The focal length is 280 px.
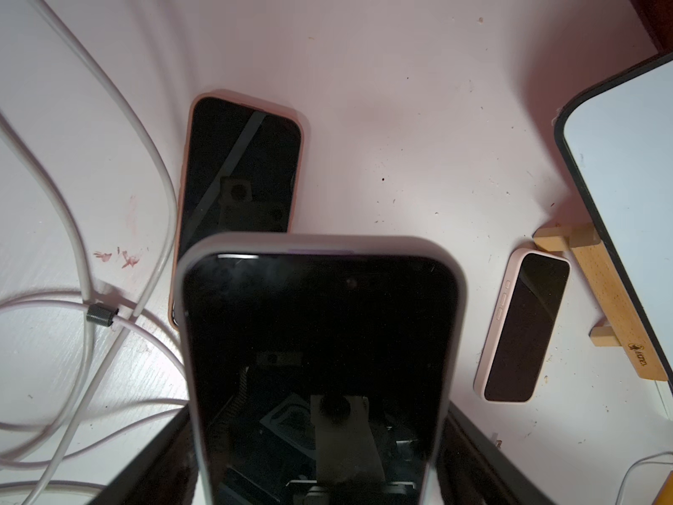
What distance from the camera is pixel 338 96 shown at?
210 mm

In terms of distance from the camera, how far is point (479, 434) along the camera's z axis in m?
0.07

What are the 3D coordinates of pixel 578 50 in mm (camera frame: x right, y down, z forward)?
(226, -178, 281)

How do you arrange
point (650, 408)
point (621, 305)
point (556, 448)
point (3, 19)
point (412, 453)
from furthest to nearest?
point (650, 408)
point (556, 448)
point (621, 305)
point (3, 19)
point (412, 453)

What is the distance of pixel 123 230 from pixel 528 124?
34.6 centimetres

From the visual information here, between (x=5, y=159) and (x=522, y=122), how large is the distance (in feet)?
1.27

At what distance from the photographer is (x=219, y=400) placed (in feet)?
0.25

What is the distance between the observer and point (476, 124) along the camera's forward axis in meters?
0.26

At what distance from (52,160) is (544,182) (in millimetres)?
399

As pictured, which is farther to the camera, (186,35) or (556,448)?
(556,448)

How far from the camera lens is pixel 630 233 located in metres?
0.24

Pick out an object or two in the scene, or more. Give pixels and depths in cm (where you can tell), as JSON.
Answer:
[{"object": "dark-screened phone", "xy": [319, 350]}, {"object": "orange-cased phone", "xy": [239, 167], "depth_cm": 18.5}, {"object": "whiteboard stand", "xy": [616, 301], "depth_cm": 27.3}, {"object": "pink-cased phone", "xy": [523, 327], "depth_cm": 30.2}]

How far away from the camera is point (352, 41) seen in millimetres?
207

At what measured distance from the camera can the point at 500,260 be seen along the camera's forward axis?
0.958ft

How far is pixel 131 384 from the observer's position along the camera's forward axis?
192 mm

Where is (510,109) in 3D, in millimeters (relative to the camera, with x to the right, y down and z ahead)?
(155, -121, 265)

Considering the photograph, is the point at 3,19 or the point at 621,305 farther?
the point at 621,305

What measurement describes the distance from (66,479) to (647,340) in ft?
1.64
